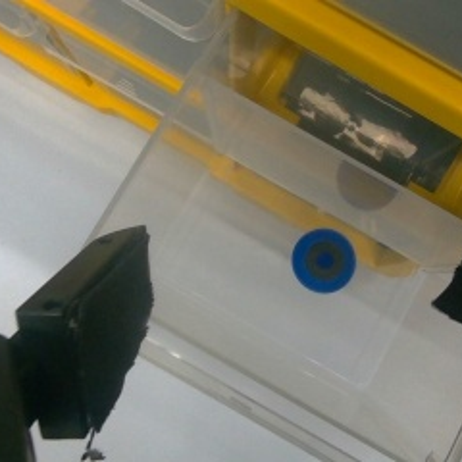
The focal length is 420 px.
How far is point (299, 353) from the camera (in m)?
0.31
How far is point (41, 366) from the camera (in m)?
0.07
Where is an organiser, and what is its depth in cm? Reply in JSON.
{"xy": [343, 364], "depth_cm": 30.8}
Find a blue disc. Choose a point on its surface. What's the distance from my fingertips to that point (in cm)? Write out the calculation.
Where the fingertips would meet: at (296, 254), depth ~ 11.2 cm
Blue disc: at (324, 262), depth ~ 18.8 cm
Forward = object depth - fingertip depth = 18.8 - 11.2 = 7.6 cm
Right of the fingertips ~ 1.9 cm
Down from the fingertips ~ 0.8 cm
Straight-line distance = sqrt(forward**2 + right**2 + down**2) = sqrt(7.6**2 + 1.9**2 + 0.8**2) = 7.9 cm
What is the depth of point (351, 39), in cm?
10.9
